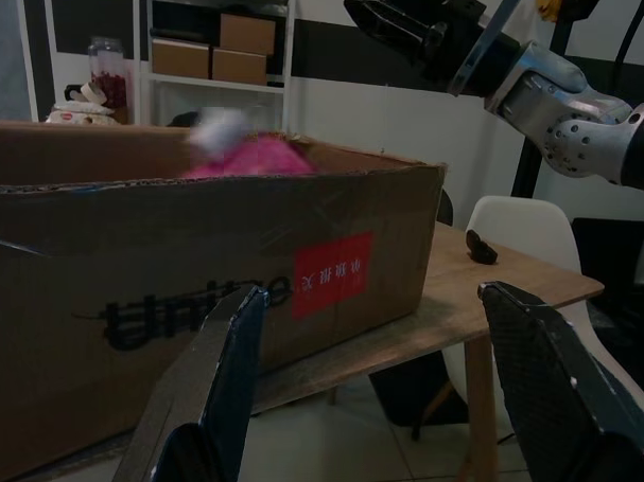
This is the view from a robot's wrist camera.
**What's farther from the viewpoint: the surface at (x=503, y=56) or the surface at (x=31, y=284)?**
the surface at (x=503, y=56)

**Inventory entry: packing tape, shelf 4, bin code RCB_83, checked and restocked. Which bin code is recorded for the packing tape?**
RCB_83

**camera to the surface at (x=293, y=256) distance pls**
0.332 m

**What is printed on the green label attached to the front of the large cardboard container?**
The label is red, with white characters.

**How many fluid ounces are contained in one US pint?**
16 US fluid ounces

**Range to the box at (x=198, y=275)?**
0.284 m

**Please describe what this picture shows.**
A large open cardboard box holding something pink stands on a wooden table, with dark gripper fingers in the foreground, part of a robotic arm at the upper right, and white chairs and shelving behind.

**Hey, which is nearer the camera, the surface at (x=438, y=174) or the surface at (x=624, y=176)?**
the surface at (x=624, y=176)

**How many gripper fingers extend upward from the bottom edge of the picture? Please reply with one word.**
Two

